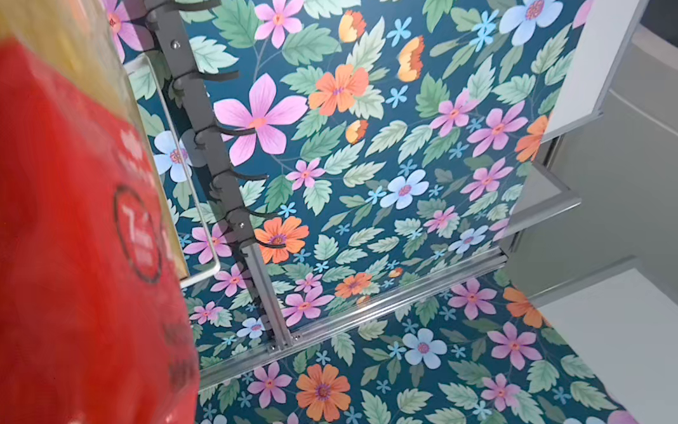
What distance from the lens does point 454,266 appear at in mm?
1122

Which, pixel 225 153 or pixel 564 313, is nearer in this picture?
pixel 225 153

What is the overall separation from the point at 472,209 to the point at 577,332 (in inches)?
13.64

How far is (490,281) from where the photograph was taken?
112.4 centimetres

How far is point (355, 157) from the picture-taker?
711mm

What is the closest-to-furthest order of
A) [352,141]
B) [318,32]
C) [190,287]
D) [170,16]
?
1. [170,16]
2. [318,32]
3. [352,141]
4. [190,287]

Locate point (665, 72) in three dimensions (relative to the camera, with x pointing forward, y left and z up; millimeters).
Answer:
(1909, -1086, 457)

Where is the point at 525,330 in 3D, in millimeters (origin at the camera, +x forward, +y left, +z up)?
(1051, -372, -237)

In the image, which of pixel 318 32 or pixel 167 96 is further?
pixel 318 32

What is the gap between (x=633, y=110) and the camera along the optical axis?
203.4 centimetres

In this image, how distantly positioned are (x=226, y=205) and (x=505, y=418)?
2.283 feet

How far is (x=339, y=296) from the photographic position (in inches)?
39.47

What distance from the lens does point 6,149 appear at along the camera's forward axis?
2.21 inches

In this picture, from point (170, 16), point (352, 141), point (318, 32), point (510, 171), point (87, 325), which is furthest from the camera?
point (510, 171)

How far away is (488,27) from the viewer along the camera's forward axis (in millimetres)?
650

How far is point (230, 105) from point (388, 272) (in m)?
0.588

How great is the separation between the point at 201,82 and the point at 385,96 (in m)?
0.288

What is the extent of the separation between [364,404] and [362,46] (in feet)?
2.297

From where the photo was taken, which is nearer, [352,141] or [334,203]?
[352,141]

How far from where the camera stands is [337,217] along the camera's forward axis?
79.6cm

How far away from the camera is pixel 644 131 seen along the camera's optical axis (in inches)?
79.81

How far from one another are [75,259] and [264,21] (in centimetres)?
48.8

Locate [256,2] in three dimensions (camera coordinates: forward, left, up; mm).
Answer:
(473, 95, 218)
